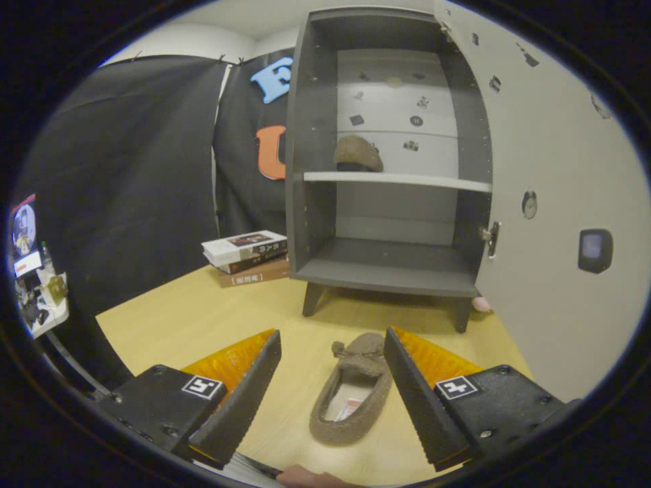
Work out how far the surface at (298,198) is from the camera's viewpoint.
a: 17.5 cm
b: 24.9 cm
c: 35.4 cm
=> c
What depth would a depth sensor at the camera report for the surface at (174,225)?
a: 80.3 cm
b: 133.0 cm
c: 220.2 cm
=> a
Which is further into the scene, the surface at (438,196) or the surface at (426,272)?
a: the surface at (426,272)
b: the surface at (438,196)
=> b
